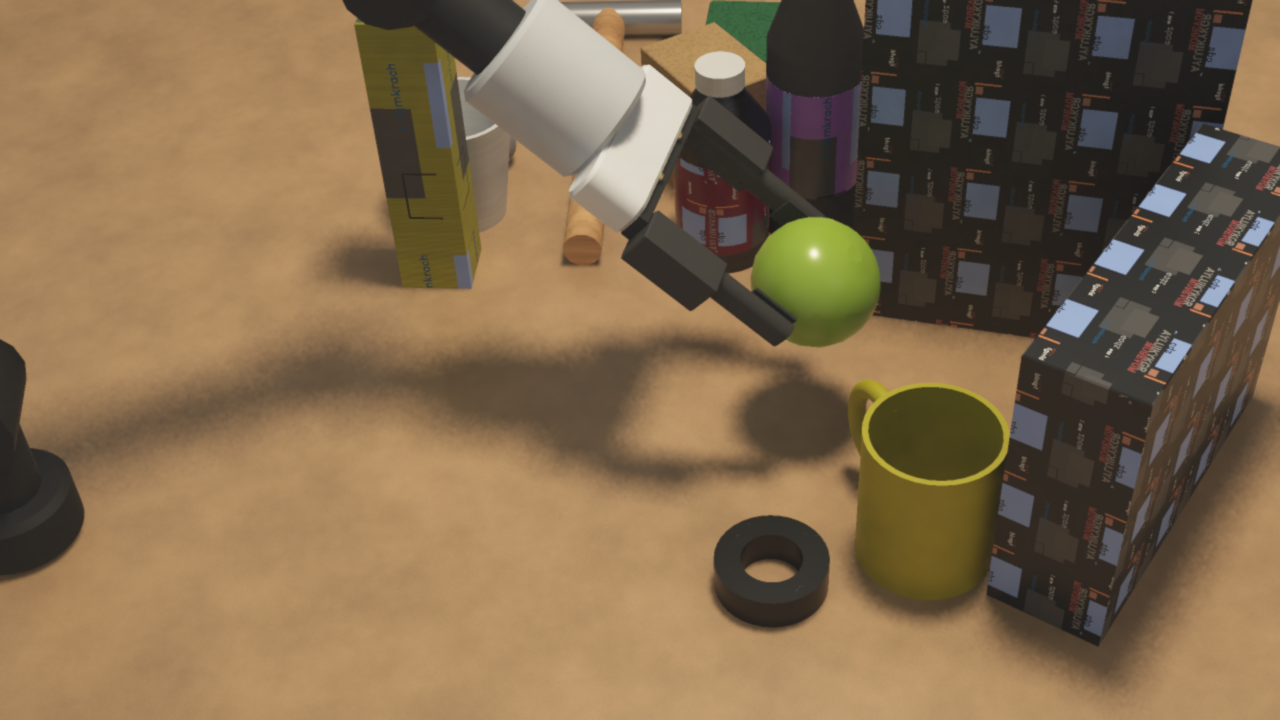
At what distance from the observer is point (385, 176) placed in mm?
982

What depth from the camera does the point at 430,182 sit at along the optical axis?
0.983 m

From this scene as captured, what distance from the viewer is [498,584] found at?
2.803 feet

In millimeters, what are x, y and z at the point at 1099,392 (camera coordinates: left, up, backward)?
(-200, -14, -709)

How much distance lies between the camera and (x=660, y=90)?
855 mm

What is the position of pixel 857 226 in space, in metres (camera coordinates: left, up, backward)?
(-0.128, 0.078, -0.957)

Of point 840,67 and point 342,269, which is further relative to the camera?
point 342,269

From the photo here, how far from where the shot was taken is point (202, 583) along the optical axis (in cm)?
86.4

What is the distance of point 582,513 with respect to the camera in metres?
0.889

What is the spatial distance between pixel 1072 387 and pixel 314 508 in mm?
419

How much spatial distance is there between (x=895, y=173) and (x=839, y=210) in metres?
0.112

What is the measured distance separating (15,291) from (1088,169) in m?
0.673

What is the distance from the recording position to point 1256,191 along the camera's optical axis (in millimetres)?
803

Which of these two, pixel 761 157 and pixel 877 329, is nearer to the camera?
pixel 761 157

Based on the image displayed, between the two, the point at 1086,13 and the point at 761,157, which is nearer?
the point at 1086,13

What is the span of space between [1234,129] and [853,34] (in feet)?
1.090

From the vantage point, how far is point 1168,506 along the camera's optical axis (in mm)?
827

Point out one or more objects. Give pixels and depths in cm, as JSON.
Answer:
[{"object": "mug", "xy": [923, 516], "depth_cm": 79.3}]
